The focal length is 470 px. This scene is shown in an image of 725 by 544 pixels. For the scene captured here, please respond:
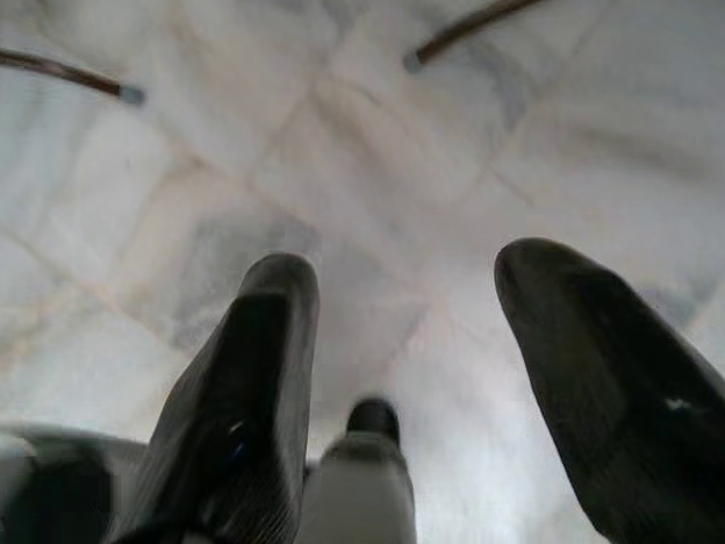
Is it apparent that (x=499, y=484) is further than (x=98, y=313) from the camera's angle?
No

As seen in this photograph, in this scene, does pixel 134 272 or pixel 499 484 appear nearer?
pixel 499 484

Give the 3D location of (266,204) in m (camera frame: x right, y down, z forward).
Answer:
(-0.138, -0.097, 0.671)

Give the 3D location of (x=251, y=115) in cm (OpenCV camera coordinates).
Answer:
(-16.5, -23.2, 69.1)

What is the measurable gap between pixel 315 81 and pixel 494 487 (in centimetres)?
60.7

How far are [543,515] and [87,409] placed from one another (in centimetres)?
63.0

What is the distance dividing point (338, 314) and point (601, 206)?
0.38 metres

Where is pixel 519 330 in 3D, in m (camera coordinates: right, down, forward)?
(0.031, 0.012, 0.093)

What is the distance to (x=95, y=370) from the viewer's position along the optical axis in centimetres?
66.8

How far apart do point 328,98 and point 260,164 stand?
5.43 inches

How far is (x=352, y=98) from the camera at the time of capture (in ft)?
2.22

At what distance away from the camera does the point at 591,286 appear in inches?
2.89

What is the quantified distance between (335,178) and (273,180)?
3.54 inches

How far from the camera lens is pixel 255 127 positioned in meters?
0.69

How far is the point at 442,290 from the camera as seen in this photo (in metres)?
0.63

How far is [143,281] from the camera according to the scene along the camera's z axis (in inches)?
26.58

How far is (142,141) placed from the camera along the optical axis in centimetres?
70.9

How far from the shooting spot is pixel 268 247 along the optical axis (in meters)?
0.66

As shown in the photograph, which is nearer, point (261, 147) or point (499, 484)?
point (499, 484)

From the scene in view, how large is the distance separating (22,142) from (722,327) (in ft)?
3.47

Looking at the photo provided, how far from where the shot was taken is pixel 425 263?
633mm
